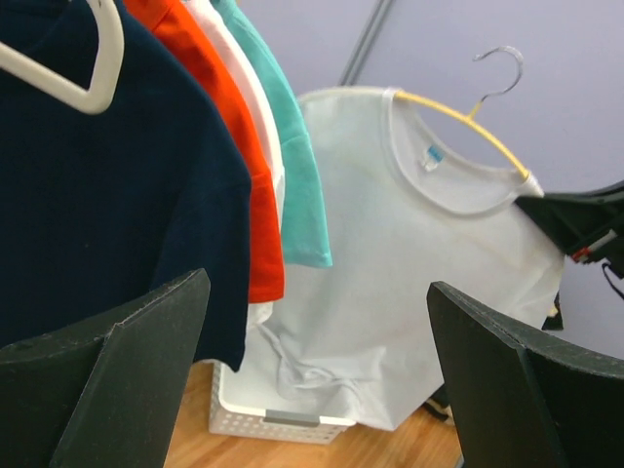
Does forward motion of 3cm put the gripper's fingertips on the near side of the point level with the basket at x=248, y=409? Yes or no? yes
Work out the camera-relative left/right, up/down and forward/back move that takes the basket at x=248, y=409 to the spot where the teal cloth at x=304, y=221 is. 7.7cm right, then 24.0cm up, then 10.2cm back
